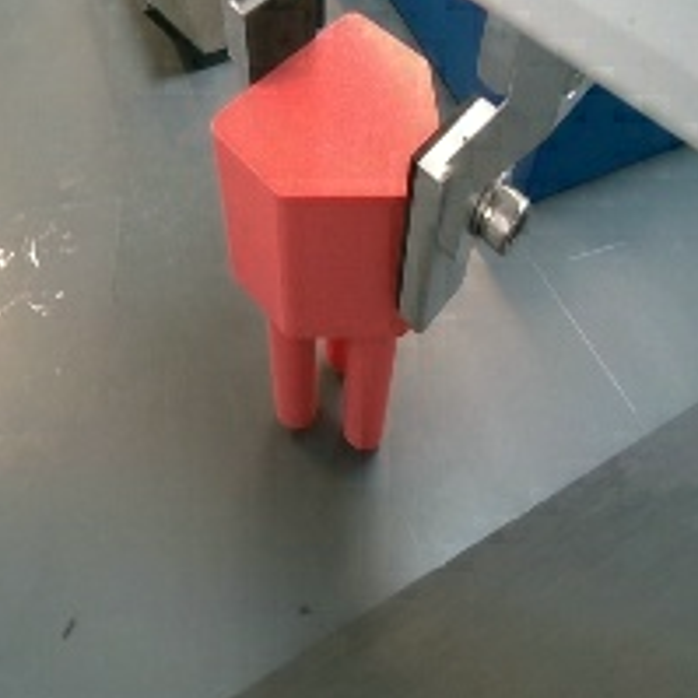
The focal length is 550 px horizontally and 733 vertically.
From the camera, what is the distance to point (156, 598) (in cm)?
18.3

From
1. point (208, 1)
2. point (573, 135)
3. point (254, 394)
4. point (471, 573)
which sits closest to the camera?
point (471, 573)

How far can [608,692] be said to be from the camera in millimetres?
120

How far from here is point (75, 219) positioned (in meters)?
0.257

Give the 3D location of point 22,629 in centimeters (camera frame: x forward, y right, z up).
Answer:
(17.7, -10.8, -7.0)

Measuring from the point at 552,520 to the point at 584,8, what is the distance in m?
0.140

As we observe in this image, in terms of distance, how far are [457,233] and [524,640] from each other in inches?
3.20

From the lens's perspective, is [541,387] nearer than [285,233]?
No

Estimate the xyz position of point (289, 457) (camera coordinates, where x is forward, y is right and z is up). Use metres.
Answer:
(0.207, -0.023, -0.031)

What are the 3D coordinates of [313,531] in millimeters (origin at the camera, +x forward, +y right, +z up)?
(195, -13, -48)

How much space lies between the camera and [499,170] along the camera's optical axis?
108 millimetres

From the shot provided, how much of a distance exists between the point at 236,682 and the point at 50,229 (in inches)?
7.13

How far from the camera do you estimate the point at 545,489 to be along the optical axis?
8.08 inches

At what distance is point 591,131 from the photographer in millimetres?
254

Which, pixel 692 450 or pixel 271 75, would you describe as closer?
pixel 271 75

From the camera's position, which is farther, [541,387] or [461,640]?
[541,387]

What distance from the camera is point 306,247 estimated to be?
4.90 inches

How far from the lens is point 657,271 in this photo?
25.3 centimetres

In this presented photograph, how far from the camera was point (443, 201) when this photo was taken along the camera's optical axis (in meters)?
0.105

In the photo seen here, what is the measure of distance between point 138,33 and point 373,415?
25.5 centimetres

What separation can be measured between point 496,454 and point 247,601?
9.9cm

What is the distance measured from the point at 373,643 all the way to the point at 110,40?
30.4 centimetres

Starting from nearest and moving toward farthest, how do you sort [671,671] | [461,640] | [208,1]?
1. [671,671]
2. [461,640]
3. [208,1]
